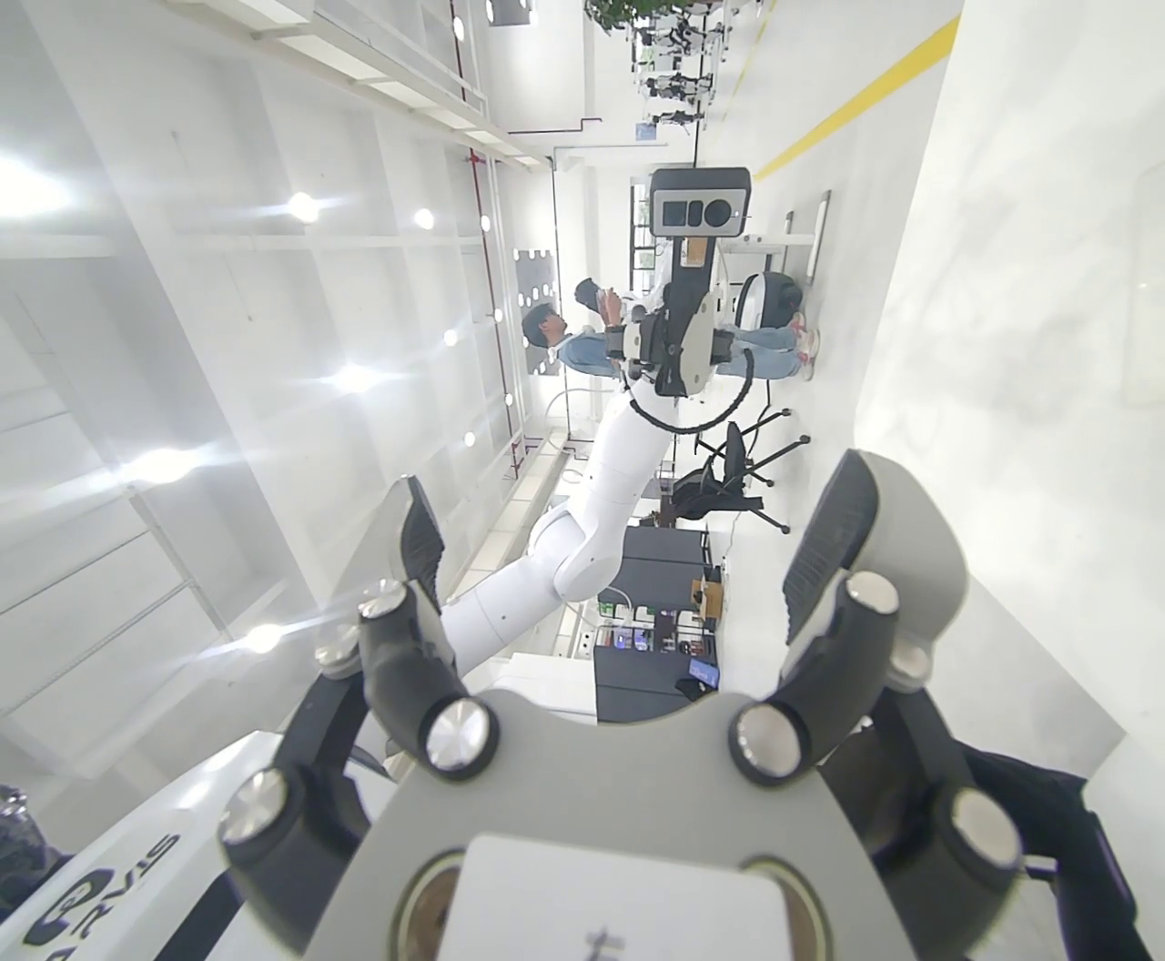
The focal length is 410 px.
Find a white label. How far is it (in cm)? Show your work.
Pixel: (528, 899)
Edges: (455, 898), (783, 898)
Size in the image = 783 - 455 = 328 px
Real size ≈ 3.7 cm
Depth = focal length · real size / size in the image = 410 · 3.7 / 328 = 4.6 cm
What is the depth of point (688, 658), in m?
4.474
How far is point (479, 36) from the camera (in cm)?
551.9
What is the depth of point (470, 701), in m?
0.061
